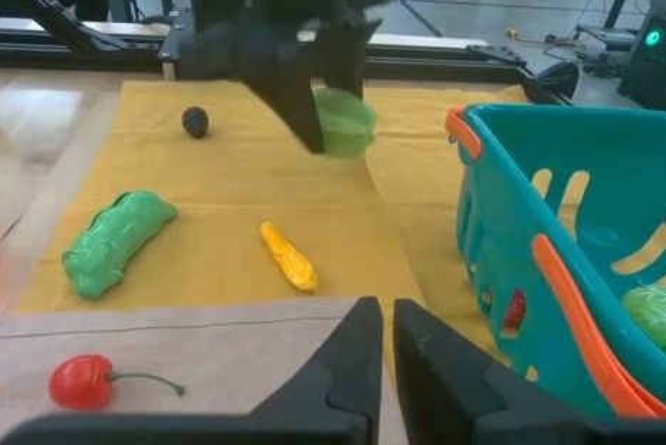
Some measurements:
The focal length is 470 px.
If I'm the end effector, what's the offset to the green fruit near 345,118 from my fingertips? To touch the green fruit near 345,118, the robot must shift its gripper 0.7 centimetres to the left, 2.7 centimetres up and 24.9 centimetres forward.
How far is the cherry near 84,383 from the end of the gripper fingers? The distance separating the cherry near 84,383 from the fingertips is 15.6 centimetres.
